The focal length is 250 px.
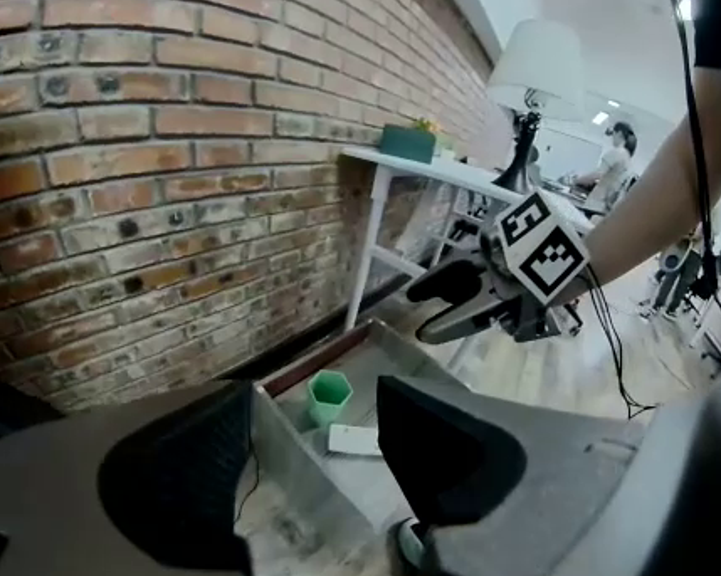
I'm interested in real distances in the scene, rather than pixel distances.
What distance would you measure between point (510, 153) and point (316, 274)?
3.363 m

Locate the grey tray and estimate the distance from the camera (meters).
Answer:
(288, 481), 0.408 meters

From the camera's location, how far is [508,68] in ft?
1.188

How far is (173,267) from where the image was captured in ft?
1.391

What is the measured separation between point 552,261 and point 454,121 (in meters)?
1.292

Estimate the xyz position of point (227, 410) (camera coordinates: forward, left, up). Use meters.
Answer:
(0.074, 0.042, -0.042)

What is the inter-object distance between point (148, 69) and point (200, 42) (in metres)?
0.100

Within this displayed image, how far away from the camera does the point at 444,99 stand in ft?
3.167

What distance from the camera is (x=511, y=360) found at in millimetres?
1235

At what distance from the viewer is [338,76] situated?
495mm

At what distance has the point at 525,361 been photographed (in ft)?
4.092

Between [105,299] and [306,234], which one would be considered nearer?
[105,299]

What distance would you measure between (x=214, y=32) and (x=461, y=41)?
119.5 cm

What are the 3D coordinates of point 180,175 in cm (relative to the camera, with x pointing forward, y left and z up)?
(34.8, 31.1, 19.3)

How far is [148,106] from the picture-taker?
0.806 ft

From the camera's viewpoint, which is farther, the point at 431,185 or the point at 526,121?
the point at 431,185

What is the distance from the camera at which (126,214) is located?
0.995 feet

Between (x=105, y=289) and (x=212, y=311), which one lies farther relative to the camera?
(x=212, y=311)
